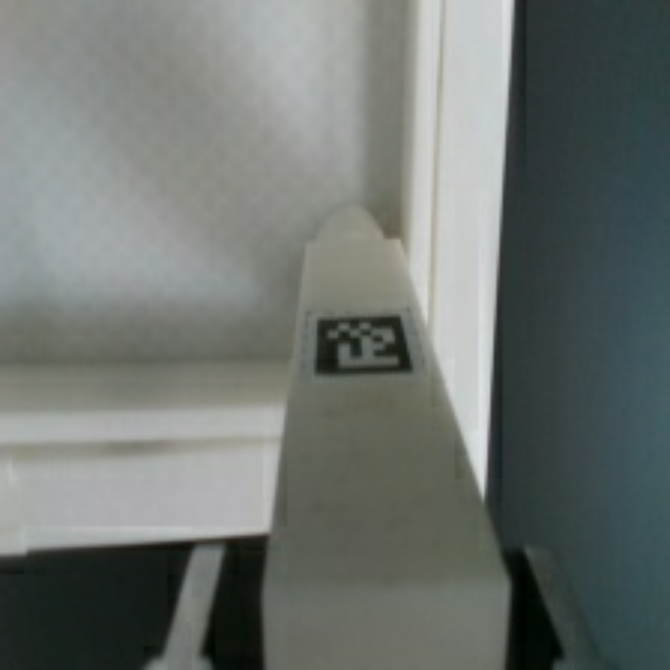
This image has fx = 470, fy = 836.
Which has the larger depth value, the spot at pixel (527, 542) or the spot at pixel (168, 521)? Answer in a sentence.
The spot at pixel (527, 542) is further.
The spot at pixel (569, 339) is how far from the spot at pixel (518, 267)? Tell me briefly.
roughly 2.9 cm
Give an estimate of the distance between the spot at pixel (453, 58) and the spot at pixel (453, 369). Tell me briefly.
Around 5.9 cm.
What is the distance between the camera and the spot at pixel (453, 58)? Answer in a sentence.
The spot at pixel (453, 58) sits about 14.8 cm away.
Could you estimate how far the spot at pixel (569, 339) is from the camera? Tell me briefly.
Looks like 19.7 cm.
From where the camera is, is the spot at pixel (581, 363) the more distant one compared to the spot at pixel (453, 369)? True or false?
true
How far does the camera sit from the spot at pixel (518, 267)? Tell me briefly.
19.0 cm.
